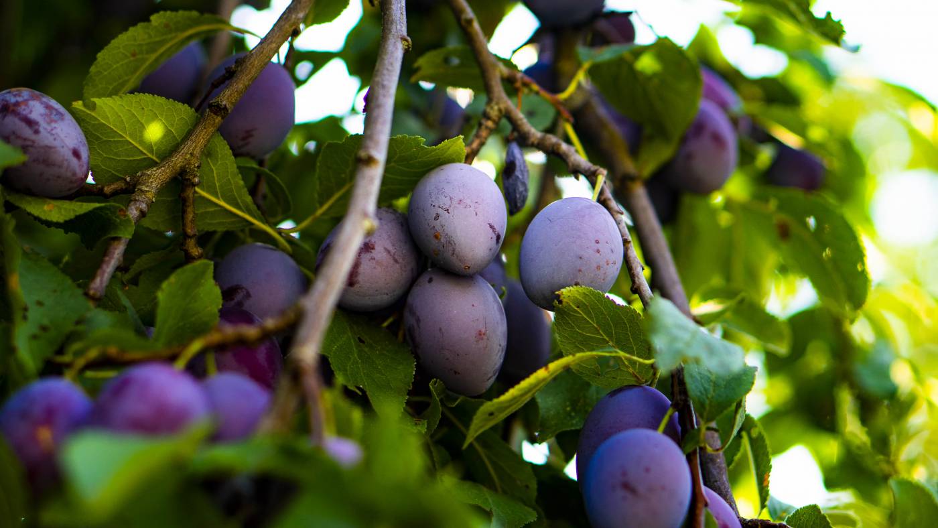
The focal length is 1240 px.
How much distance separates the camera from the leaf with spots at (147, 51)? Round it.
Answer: about 44 centimetres
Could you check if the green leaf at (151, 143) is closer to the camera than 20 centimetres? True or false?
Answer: false
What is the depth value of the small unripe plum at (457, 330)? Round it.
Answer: about 38 centimetres
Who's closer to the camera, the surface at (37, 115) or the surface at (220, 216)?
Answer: the surface at (37, 115)
